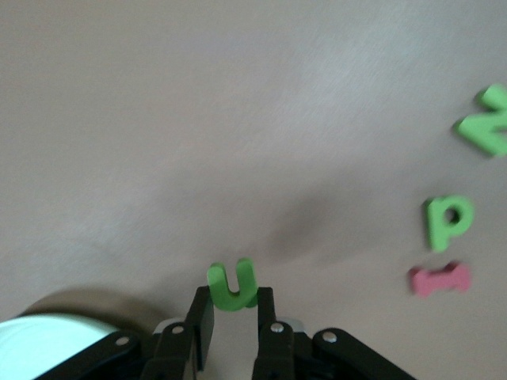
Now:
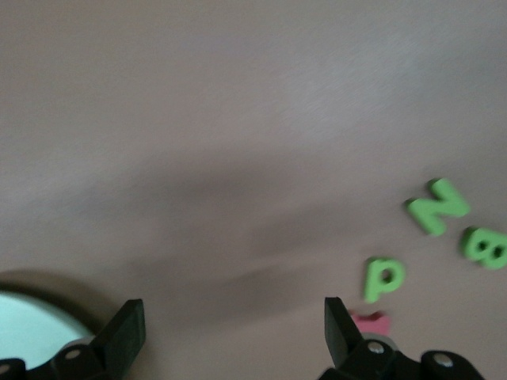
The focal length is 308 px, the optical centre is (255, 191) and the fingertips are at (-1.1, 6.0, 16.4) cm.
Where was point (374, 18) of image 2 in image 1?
out of view
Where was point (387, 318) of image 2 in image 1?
[465, 266]
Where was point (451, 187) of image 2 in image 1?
[505, 92]
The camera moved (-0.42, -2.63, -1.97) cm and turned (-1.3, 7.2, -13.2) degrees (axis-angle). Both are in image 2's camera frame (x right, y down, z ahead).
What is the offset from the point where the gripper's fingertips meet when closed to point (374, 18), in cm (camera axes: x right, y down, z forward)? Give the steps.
Same point in image 1: out of view, so can't triangulate
Depth ≈ 19.6 cm
Right of the camera ≈ 7.7 cm
Down from the camera ≈ -11.2 cm
Offset = (right, down, depth) − fingertips = (7.7, -11.2, 19.6) − (-1.1, 6.0, 16.4) = (8.8, -17.2, 3.2) cm
If I closed now, would that point be between the fingertips? no
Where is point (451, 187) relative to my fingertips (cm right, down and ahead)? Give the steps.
Same point in image 1: (505, 92)
Lens distortion: small
Corrected for the turn = (505, 92) rotated by (1.3, -7.2, 13.2) degrees = (463, 144)
Disparity in y = 144 − 187 = -43 px
Pixels from centre = 144 − 191 = -47 px
Depth = (focal length × move down − pixels from centre × move ahead) / disparity = (308 × (-2.63) − (-47) × (-1.97)) / (-43) = (-810.04 − 92.59) / (-43) = -902.63 / (-43) = 21.0 cm
Right of the camera = (x − centre x) × depth / focal length = (451 − 255) × 21.0 / 308 = 13.4 cm
Down from the camera = (y − centre y) × depth / focal length = (187 − 191) × 21.0 / 308 = -0.3 cm
Offset = (right, down, depth) − fingertips = (13.4, -0.3, 21.0) − (-1.1, 6.0, 16.4) = (14.5, -6.3, 4.6) cm
If I closed now, would that point be between the fingertips? no
